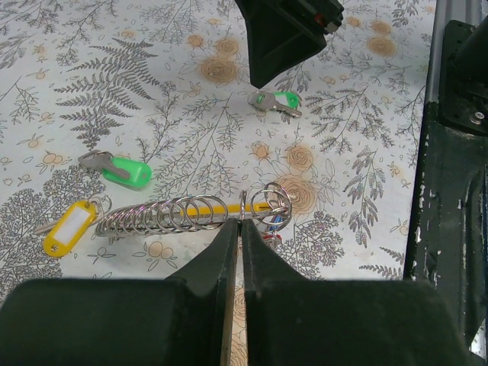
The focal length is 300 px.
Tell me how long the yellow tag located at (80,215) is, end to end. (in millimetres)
~47 mm
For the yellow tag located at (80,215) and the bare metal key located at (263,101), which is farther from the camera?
the bare metal key
